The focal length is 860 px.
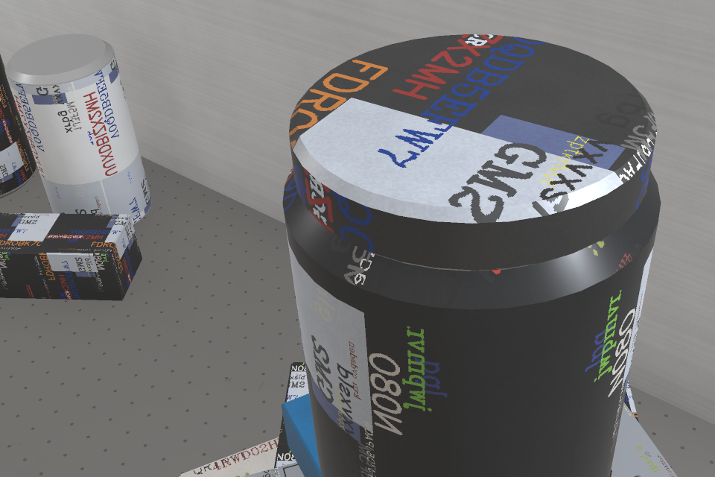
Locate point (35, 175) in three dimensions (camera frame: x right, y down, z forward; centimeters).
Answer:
(-24.4, -4.8, 64.9)

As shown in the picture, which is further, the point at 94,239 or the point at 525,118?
the point at 94,239

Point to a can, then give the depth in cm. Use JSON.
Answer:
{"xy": [80, 126], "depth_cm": 52.6}

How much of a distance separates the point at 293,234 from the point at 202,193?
0.443m

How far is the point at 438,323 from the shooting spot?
0.548 feet

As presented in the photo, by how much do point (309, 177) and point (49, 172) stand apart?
421mm

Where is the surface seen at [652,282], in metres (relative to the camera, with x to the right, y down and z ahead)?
(0.140, 0.021, 0.405)

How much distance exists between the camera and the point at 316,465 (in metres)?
0.296

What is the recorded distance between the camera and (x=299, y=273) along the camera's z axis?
0.623 feet

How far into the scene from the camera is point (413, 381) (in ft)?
0.588

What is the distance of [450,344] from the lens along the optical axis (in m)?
0.170

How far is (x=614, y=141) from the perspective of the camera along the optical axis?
170 millimetres

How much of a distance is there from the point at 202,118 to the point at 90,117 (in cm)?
8.1

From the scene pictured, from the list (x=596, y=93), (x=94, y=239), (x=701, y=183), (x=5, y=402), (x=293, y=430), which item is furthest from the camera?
(x=94, y=239)

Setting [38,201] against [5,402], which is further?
[38,201]

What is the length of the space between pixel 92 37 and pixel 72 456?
264 mm

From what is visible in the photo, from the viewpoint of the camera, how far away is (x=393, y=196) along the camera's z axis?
16.0 cm

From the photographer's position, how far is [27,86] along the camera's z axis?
50.8 centimetres
